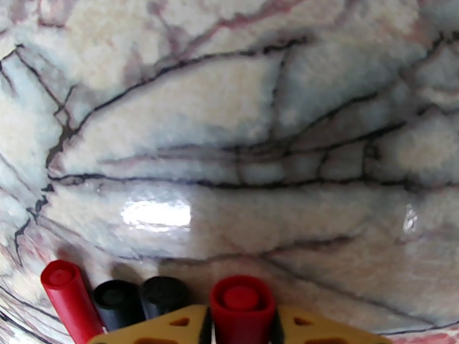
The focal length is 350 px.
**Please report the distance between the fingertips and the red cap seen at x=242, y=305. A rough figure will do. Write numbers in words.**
eleven millimetres

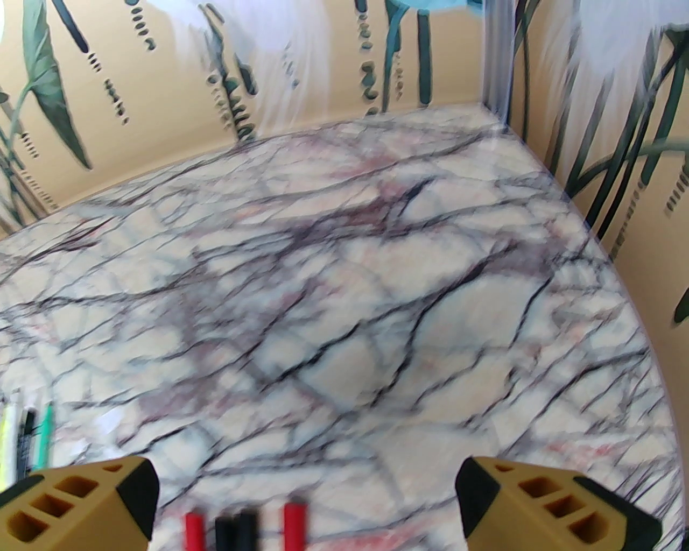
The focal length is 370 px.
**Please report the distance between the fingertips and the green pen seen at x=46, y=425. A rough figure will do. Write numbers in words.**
three hundred forty-four millimetres

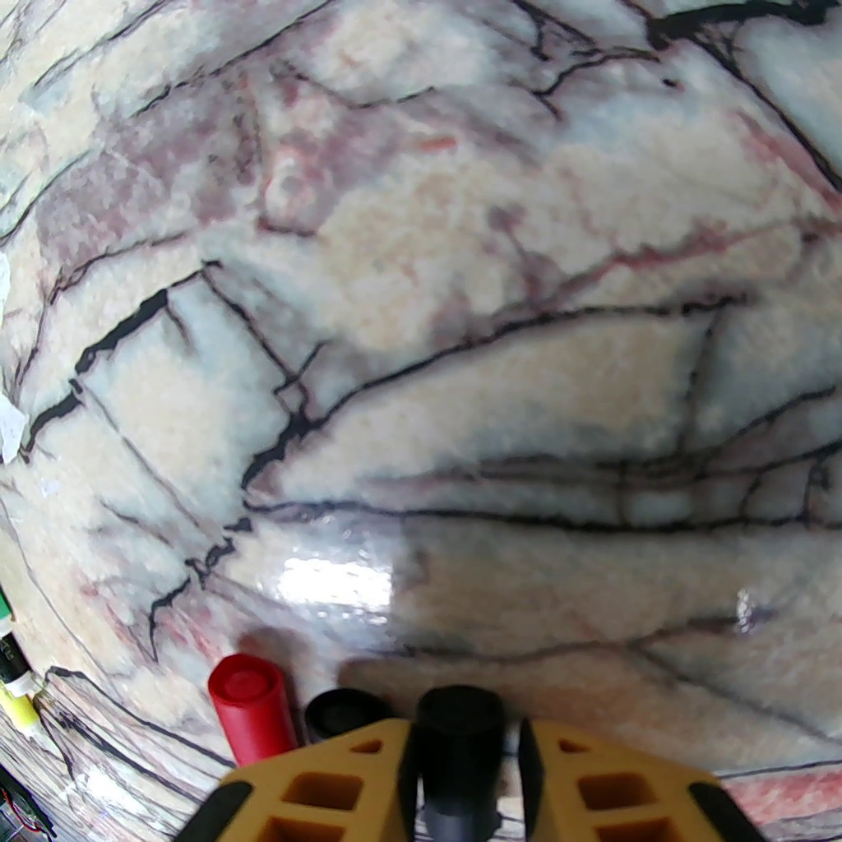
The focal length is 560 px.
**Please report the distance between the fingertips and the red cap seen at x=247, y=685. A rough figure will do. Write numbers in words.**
forty-seven millimetres

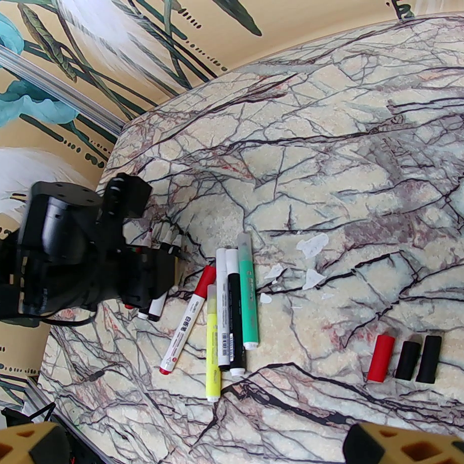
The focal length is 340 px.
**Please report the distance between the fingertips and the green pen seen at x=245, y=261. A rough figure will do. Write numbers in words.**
two hundred eighty-six millimetres

